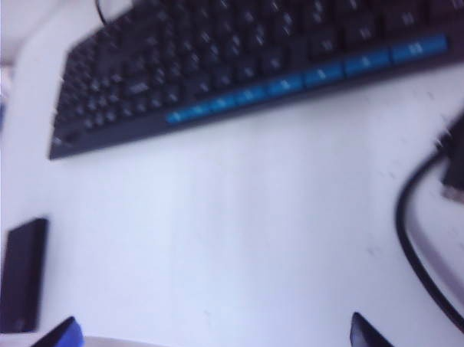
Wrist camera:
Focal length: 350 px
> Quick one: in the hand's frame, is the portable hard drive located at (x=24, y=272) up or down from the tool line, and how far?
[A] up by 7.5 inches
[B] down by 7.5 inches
B
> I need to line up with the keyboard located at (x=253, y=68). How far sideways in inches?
Right by 0.3 inches.
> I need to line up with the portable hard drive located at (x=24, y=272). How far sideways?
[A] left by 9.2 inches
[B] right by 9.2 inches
A
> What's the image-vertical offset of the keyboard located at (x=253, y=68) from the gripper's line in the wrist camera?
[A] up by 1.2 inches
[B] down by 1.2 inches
A
